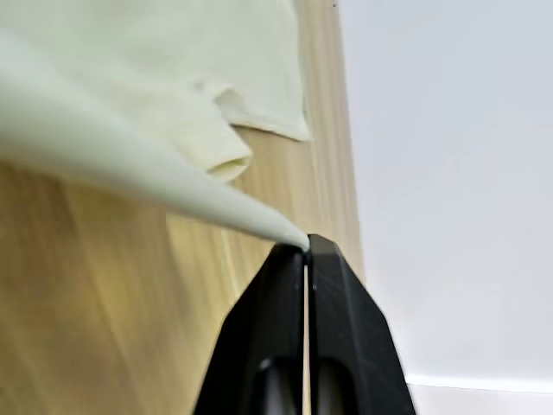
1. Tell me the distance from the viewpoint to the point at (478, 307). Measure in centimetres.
63.6 centimetres.
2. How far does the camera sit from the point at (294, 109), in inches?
11.5 inches.
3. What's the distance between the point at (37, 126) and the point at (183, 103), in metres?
0.075 metres.
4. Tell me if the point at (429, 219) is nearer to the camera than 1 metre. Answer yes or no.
Yes.
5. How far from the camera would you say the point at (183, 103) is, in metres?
0.151 metres.
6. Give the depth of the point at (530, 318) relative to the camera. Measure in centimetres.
60.3 centimetres.
